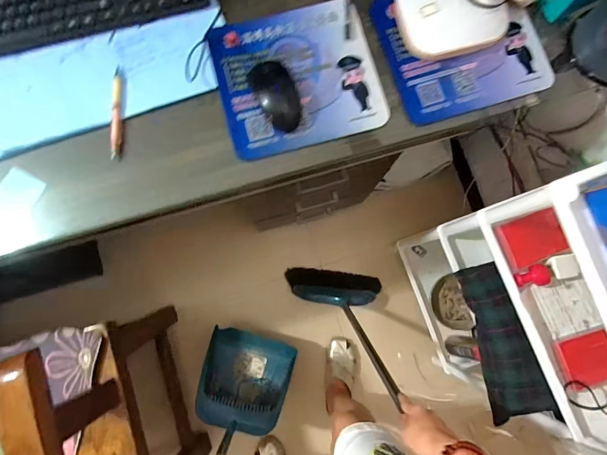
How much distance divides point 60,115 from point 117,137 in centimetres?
8.7

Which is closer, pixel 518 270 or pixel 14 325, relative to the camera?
pixel 518 270

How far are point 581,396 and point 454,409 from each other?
0.61 m

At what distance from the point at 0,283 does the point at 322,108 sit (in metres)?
1.22

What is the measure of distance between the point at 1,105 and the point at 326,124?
481mm

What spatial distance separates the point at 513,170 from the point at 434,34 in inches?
23.39

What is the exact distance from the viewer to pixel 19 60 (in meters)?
0.54

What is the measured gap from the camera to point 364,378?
1215 mm

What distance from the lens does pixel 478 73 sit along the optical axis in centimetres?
56.1

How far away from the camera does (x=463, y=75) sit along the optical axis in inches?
22.01

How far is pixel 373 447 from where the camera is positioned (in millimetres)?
620

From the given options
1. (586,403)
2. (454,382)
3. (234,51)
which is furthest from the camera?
(454,382)

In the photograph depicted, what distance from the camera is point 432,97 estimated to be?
553mm

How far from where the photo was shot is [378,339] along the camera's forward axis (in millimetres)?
1251

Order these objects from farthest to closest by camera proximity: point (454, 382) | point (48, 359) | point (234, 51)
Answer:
point (454, 382) > point (48, 359) > point (234, 51)

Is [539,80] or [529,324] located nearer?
[539,80]

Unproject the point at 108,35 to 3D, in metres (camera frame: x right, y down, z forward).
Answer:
(-0.300, -0.295, 0.551)

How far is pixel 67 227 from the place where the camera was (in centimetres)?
57.8

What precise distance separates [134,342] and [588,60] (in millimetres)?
1123

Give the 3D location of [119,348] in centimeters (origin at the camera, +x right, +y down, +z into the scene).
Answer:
(-42.1, 27.7, 82.1)

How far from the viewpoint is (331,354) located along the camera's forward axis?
1.23 metres

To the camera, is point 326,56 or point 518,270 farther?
point 518,270

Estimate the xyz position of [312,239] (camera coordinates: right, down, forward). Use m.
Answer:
(0.031, 0.042, 1.285)
